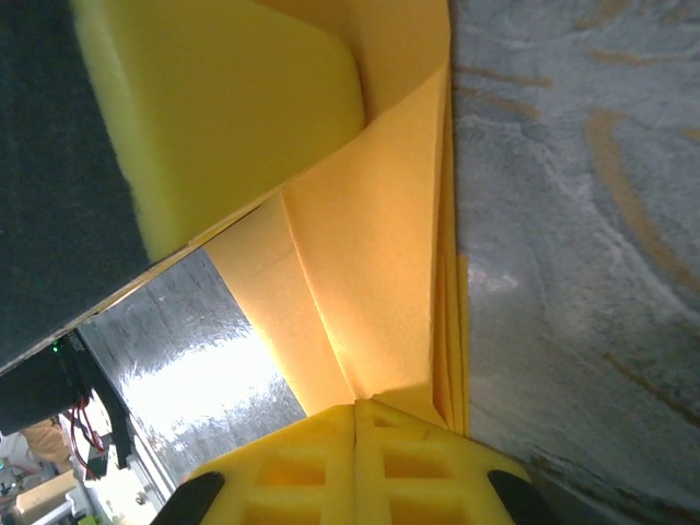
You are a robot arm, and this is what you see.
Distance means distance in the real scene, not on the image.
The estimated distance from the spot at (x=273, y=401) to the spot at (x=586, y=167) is 10 centimeters.
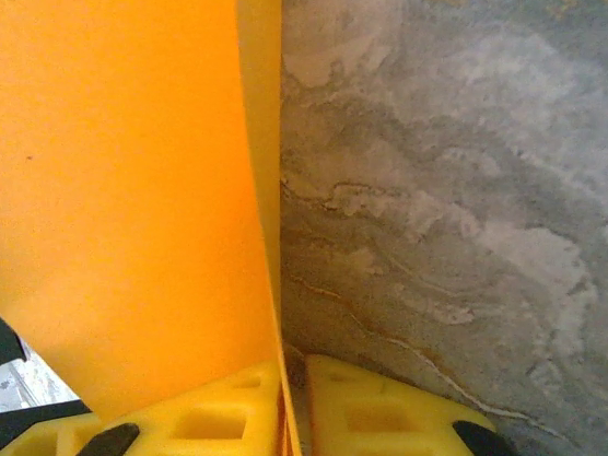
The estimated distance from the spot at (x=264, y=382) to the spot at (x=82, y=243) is 4 centimeters.
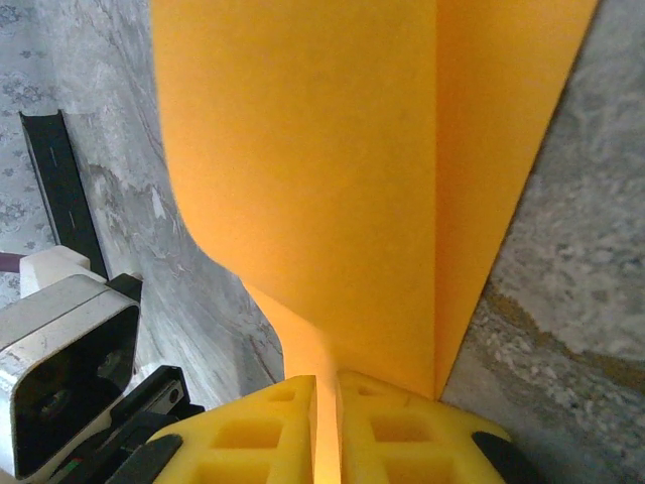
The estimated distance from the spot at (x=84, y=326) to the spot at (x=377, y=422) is 9 centimeters.
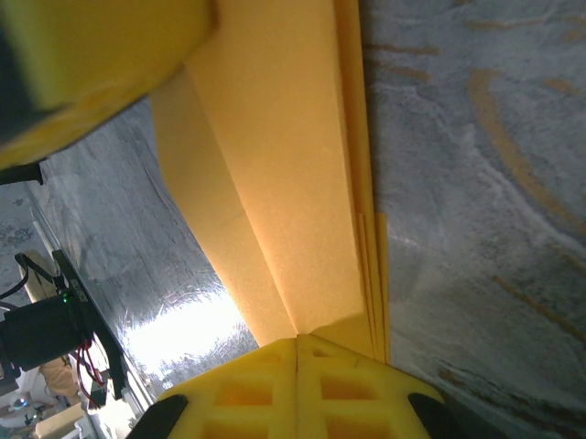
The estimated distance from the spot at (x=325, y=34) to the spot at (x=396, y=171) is 3 centimeters.
